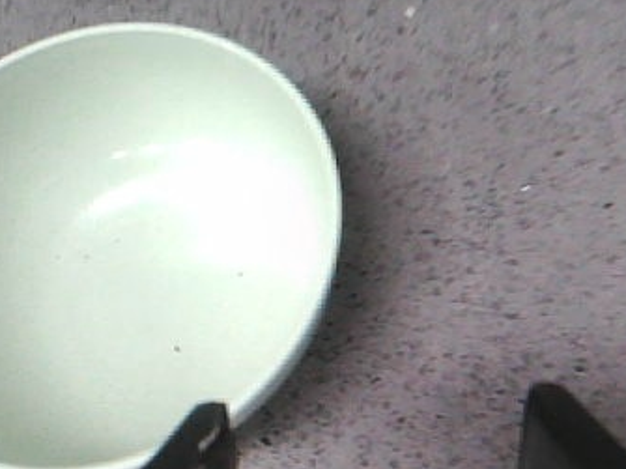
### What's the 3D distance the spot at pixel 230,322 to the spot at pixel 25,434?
My estimate is 69 mm.

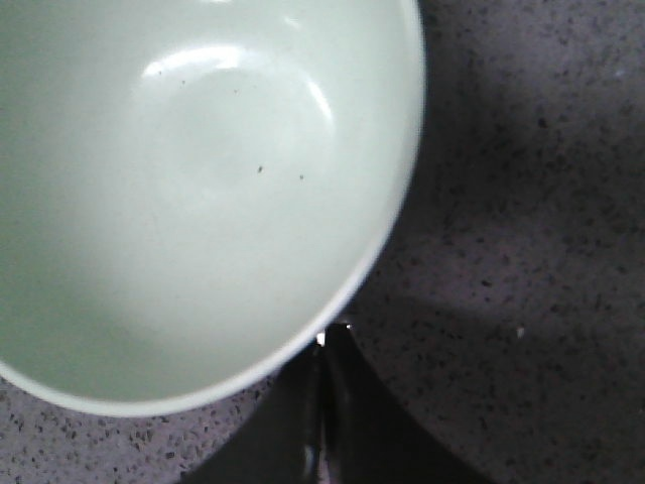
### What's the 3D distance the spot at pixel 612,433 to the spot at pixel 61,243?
My estimate is 158 mm.

